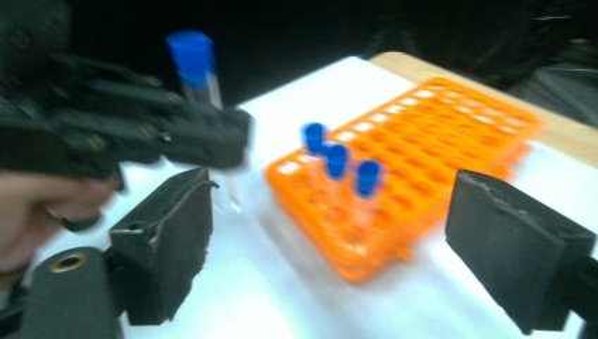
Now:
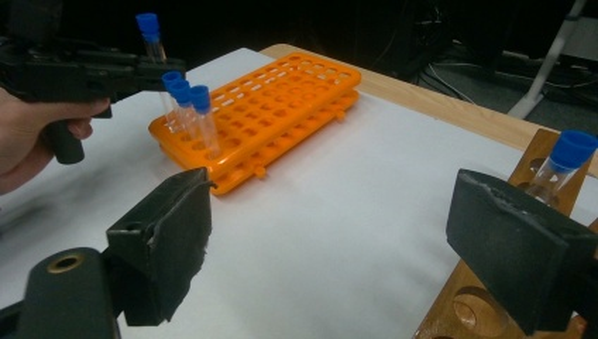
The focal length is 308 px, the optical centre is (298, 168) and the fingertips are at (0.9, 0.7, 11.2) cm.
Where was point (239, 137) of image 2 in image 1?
[386, 209]
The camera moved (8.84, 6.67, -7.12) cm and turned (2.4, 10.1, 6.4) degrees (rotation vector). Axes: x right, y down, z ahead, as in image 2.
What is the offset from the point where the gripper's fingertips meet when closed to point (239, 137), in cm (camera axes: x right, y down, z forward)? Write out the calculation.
In image 1: (386, 209)
Lens distortion: small
With the camera's turn undone = (386, 209) rotated by (-2.4, -10.1, -6.4) degrees = (335, 214)
Disparity in x = 335 − 239 = 96 px
Pixels from centre = 335 − 298 = 37 px
Depth = (focal length × move right − pixels from centre × move ahead) ÷ disparity = (308 × 8.84 − 37 × (-7.12)) ÷ 96 = (2722.72 − (-263.44)) ÷ 96 = 2986.16 ÷ 96 = 31.1 cm
Right of the camera = (x − centre x) × depth ÷ focal length = (239 − 298) × 31.1 ÷ 308 = -6.0 cm
Down from the camera = (y − centre y) × depth ÷ focal length = (137 − 168) × 31.1 ÷ 308 = -3.1 cm
Offset = (right, down, depth) − fingertips = (-6.0, -3.1, 31.1) − (0.9, 0.7, 11.2) = (-6.9, -3.8, 19.9) cm
Between the fingers? no
